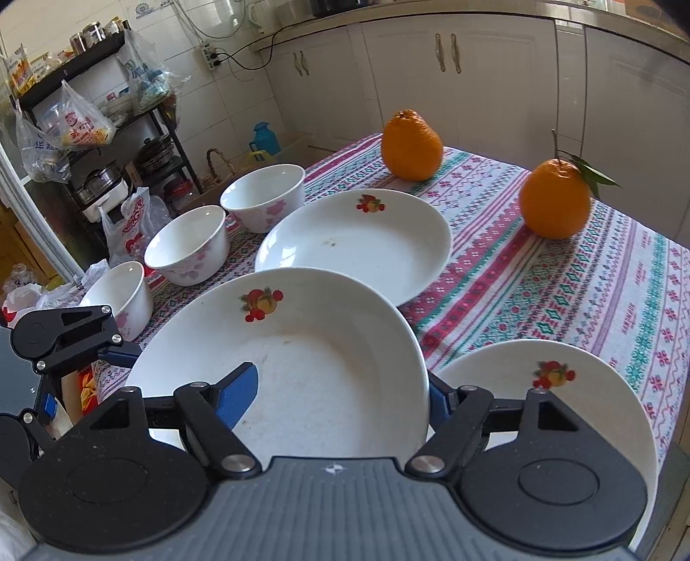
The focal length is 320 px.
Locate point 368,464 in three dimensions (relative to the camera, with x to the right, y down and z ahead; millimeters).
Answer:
(7, 33, 56)

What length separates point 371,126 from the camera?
1.28 metres

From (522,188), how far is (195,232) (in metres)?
0.38

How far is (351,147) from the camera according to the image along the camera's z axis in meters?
0.51

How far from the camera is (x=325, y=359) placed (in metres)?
0.16

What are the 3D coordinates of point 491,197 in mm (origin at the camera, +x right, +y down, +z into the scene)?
(183, -115, 331)

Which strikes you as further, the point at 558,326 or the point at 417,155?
the point at 417,155

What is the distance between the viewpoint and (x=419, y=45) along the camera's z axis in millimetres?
812

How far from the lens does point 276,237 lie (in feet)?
1.06

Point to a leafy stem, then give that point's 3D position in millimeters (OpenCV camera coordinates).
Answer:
(594, 172), at (230, -109, 199)

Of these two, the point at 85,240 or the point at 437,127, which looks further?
the point at 85,240

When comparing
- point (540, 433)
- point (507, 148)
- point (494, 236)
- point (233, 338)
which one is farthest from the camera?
point (507, 148)

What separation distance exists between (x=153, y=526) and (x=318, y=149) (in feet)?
6.19

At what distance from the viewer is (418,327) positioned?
0.24 metres

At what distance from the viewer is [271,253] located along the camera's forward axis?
0.31 metres

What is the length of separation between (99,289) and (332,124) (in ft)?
4.82

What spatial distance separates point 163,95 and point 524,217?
131.8cm

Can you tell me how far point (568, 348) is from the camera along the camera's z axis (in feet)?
0.54
